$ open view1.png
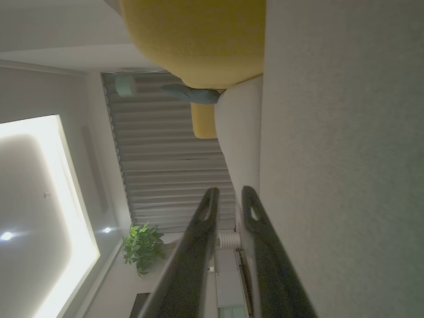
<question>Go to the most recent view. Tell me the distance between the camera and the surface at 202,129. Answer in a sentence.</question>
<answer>The surface at 202,129 sits about 9.9 ft away.</answer>
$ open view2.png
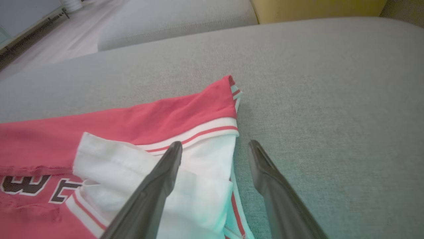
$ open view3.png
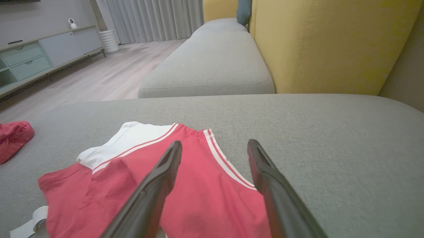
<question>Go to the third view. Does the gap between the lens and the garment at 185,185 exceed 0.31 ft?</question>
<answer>Yes.</answer>
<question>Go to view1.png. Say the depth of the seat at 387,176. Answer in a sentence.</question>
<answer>It's roughly 0.4 ft from the lens.</answer>
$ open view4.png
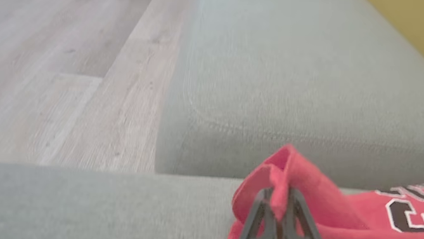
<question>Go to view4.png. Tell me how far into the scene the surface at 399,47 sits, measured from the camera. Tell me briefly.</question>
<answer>Looks like 2.2 ft.</answer>
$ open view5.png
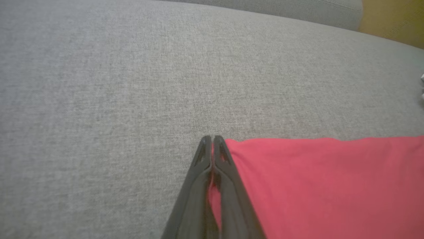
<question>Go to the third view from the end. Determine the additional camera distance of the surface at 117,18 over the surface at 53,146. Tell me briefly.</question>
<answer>By about 10.0 ft.</answer>
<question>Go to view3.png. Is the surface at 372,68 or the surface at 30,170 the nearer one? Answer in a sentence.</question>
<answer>Pretty sure it's the surface at 30,170.</answer>
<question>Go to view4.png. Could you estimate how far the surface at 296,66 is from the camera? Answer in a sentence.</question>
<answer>It's roughly 1.6 ft from the lens.</answer>
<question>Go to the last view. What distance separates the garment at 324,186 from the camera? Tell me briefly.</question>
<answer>Close to 0.3 ft.</answer>
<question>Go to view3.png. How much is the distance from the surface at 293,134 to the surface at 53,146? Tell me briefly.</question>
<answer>Roughly 1.6 ft in a straight line.</answer>
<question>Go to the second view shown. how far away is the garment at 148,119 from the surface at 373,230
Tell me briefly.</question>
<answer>Close to 0.7 ft.</answer>
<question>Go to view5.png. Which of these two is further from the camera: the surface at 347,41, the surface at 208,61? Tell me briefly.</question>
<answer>Farther: the surface at 347,41</answer>
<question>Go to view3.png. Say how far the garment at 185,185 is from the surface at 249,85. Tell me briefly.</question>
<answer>About 1.6 ft.</answer>
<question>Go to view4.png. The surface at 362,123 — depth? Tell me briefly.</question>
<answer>1.4 ft or so.</answer>
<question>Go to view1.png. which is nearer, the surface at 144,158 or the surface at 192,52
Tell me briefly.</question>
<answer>Closer: the surface at 192,52</answer>
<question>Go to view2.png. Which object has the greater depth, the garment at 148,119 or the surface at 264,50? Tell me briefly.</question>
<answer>The surface at 264,50, by depth.</answer>
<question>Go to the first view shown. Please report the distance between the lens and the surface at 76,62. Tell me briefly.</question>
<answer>About 8.4 ft.</answer>
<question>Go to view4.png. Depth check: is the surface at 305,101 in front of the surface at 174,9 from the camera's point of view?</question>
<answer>Yes.</answer>
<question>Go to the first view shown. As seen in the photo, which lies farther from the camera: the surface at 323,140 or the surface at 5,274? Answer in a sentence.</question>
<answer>The surface at 5,274 is further.</answer>
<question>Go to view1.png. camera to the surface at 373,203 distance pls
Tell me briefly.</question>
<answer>0.4 ft or so.</answer>
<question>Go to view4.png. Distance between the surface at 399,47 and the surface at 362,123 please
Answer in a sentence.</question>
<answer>It's about 1.2 ft.</answer>
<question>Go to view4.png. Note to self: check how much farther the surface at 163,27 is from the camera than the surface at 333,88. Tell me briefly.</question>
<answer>About 3.4 ft further away.</answer>
